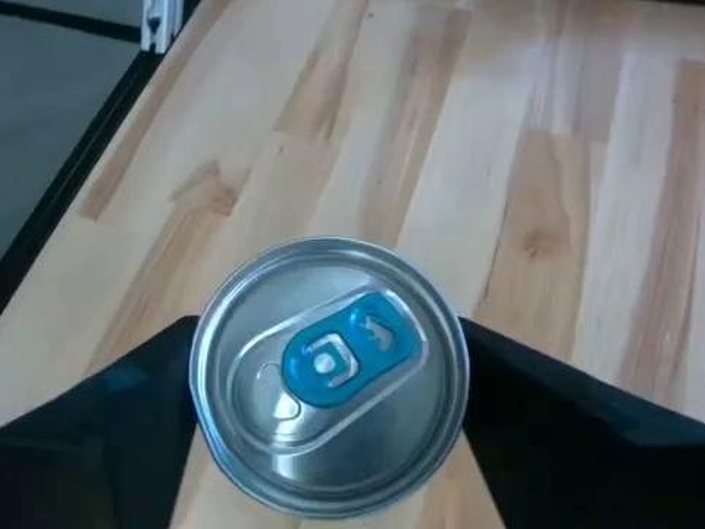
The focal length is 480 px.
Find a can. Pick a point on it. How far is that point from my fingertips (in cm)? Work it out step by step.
Where the fingertips would meet: at (335, 345), depth ≈ 10.9 cm
Can: at (329, 354), depth ≈ 8.9 cm
Ahead = object depth − fingertip depth = 8.9 − 10.9 = -2.0 cm
Right of the fingertips ≈ -0.3 cm
Down from the fingertips ≈ -0.1 cm
Straight-line distance = √(ahead² + right² + down²) = √((-2.0)² + (-0.3)² + (-0.1)²) = 2.0 cm
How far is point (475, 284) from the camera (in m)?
0.230
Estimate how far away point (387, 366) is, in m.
0.087
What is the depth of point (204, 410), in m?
0.087
